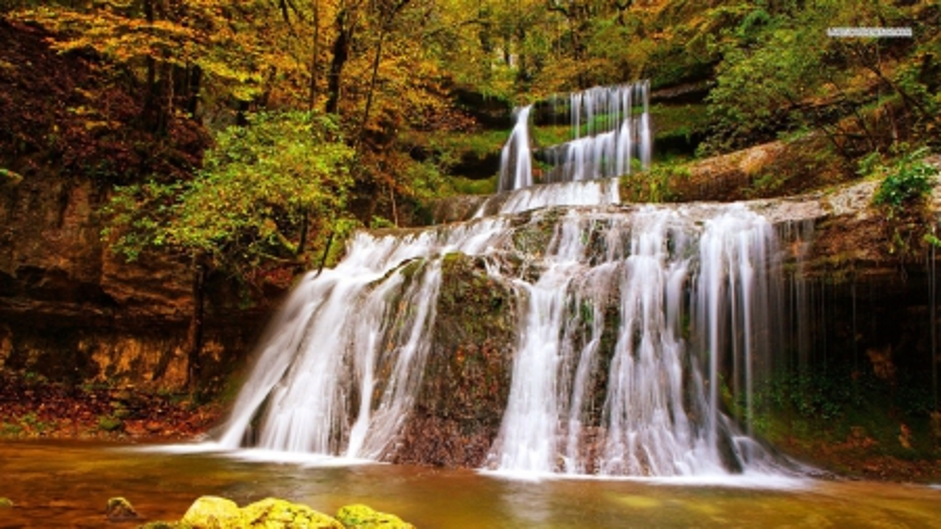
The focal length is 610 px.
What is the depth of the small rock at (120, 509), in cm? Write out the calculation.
Edges: (106, 511), (136, 511)
True size ≈ 20.0 cm
Size in pixels = 136 - 106 = 30 px
Depth = focal length × true size / size in pixels = 610 × 20.0 / 30 = 406.7 cm
